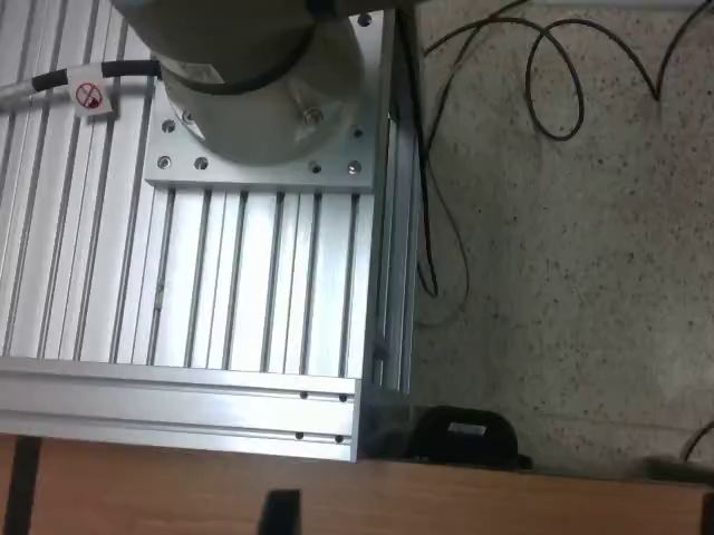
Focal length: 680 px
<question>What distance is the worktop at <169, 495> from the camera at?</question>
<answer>Approximately 564 millimeters.</answer>
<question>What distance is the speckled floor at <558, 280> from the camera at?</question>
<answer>Approximately 1287 millimeters.</answer>
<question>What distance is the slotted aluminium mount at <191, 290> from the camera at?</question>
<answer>Approximately 539 millimeters.</answer>
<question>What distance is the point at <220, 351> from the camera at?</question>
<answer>Approximately 526 millimeters.</answer>
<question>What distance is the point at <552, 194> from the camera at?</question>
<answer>Approximately 1324 millimeters.</answer>
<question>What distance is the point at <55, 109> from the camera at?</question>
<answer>Approximately 589 millimeters.</answer>
